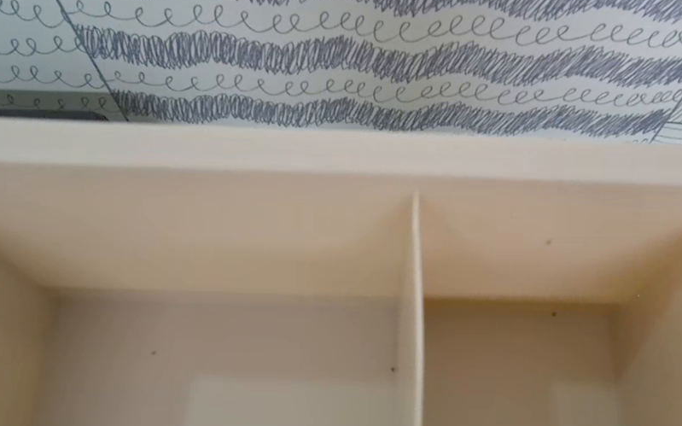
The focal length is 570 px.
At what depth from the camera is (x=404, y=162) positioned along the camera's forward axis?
108 mm

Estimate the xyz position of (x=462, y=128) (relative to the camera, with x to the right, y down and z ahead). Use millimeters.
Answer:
(95, -60, 450)

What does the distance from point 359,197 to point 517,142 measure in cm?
3.2

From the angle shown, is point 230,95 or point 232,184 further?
point 230,95

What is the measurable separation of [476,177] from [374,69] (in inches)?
12.22

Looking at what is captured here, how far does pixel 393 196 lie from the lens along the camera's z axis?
11.4 cm

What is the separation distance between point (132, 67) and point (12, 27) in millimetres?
70

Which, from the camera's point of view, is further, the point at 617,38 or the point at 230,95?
the point at 230,95

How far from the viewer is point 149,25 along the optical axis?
0.390 meters

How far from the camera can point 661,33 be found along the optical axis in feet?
1.177

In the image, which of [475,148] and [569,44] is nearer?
[475,148]

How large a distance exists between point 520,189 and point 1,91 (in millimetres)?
446

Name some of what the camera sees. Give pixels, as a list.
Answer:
- tray wall (410,373)

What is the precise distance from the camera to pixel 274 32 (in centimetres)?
38.6

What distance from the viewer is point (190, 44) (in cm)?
40.0

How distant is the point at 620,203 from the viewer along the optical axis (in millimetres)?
109

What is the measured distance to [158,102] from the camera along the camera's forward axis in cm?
44.9

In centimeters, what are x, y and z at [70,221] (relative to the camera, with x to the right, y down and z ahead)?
(-5.6, 0.3, 13.0)
